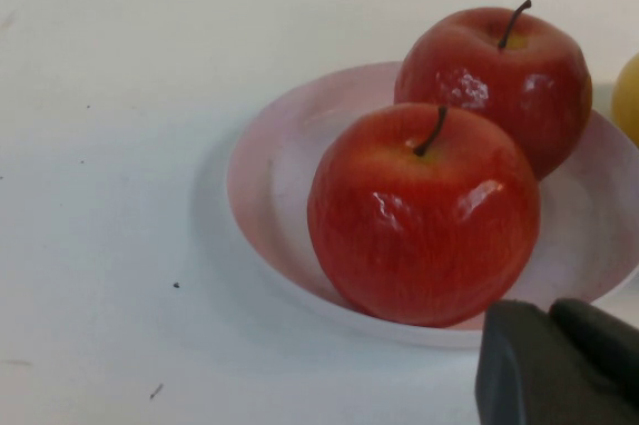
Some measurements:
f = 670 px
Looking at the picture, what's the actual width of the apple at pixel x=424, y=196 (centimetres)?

8.0 centimetres

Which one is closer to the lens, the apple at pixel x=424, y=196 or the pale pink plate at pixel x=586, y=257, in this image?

the apple

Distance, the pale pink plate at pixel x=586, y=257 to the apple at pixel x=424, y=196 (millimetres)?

114 millimetres

